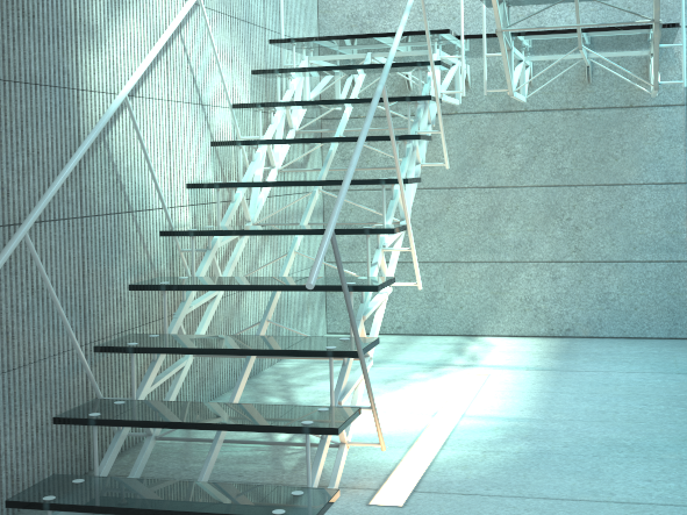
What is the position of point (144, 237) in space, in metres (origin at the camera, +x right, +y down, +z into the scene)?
(-0.71, -0.07, 3.69)

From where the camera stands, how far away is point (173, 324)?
343 centimetres

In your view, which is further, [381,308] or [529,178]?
[529,178]

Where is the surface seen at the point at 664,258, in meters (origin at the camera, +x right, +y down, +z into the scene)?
(1.67, 0.01, 5.32)

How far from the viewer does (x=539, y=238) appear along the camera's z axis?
5486 millimetres

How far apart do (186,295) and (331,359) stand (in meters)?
0.76

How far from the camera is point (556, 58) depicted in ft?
16.5

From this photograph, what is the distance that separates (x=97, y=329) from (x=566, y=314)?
289cm

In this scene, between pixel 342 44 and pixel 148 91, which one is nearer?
pixel 148 91

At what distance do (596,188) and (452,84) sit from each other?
95 cm

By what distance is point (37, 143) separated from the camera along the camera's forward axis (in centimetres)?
304

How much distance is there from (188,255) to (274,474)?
113 cm

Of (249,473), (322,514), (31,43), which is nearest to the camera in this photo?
(322,514)

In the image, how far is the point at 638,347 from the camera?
517 cm

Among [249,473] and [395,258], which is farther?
[395,258]

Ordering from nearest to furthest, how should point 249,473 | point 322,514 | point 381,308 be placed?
point 322,514
point 249,473
point 381,308

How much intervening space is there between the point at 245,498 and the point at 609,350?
114 inches

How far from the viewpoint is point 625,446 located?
11.2 feet

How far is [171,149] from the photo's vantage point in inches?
154

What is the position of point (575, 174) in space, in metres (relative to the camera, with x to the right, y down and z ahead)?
(1.23, -0.44, 5.40)

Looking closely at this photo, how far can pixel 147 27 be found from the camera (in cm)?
370

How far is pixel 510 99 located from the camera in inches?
215

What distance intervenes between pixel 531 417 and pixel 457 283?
1850 millimetres
